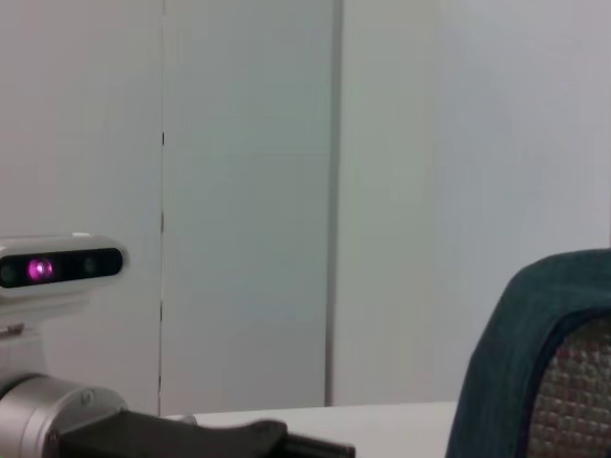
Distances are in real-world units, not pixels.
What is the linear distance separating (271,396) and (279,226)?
29.8cm

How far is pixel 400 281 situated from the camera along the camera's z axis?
962mm

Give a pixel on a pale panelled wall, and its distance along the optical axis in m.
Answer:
(275,175), 1.140 m

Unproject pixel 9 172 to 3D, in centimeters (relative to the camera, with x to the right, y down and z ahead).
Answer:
(-47.5, -9.0, 105.3)

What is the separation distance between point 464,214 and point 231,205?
0.456 m

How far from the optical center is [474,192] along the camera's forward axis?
78.6 centimetres

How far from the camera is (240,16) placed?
111.4 cm

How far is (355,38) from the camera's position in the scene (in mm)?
1063

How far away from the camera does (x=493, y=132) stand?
74.9 centimetres

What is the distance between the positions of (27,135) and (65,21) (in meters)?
0.195

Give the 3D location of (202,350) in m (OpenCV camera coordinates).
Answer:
(-0.178, 0.210, 1.128)

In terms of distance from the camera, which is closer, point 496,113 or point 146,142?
point 496,113

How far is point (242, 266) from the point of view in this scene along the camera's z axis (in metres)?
1.134

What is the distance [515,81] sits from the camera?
0.707 m

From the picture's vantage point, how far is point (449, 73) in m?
0.823

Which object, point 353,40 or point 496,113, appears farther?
point 353,40

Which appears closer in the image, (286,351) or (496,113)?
(496,113)

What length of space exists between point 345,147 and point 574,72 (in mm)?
513
